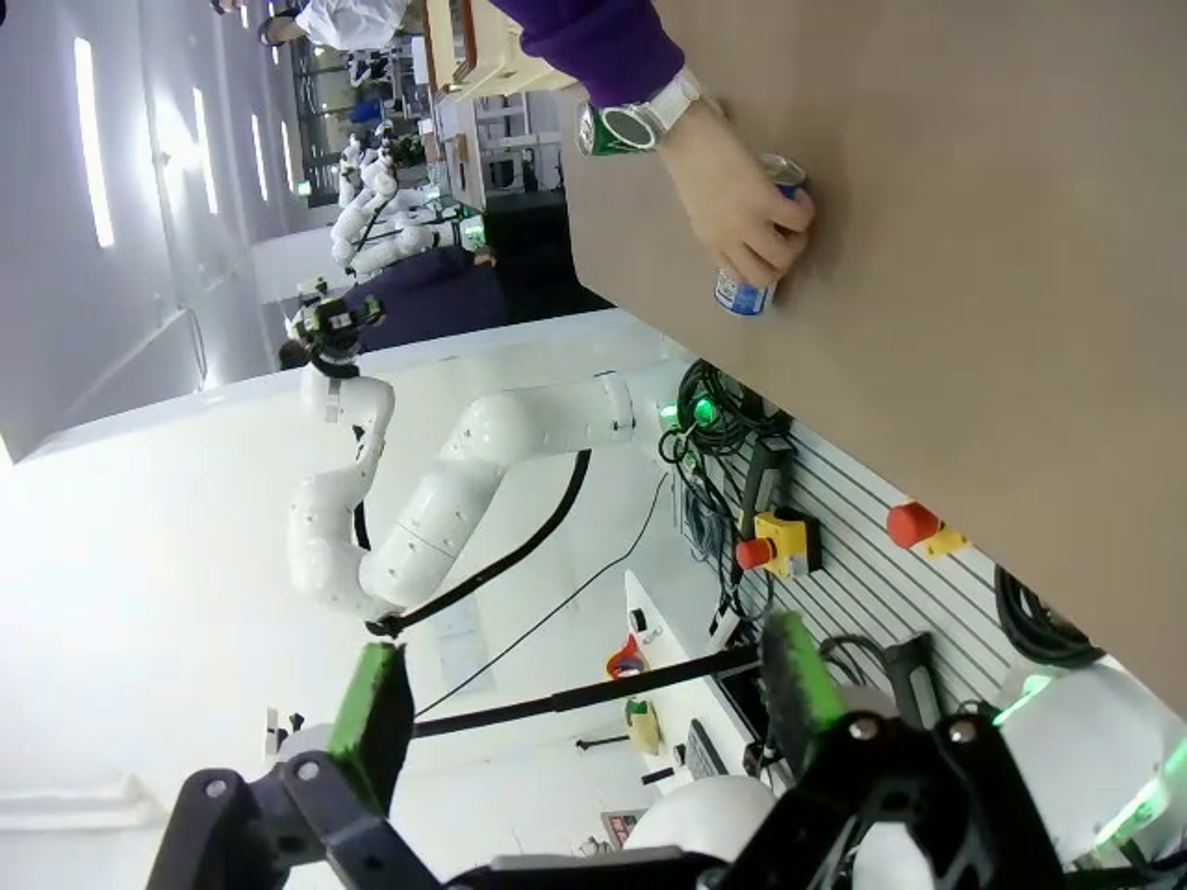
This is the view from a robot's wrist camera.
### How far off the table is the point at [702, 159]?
It's 8.5 centimetres up.

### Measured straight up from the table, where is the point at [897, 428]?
It's 0.0 centimetres up.

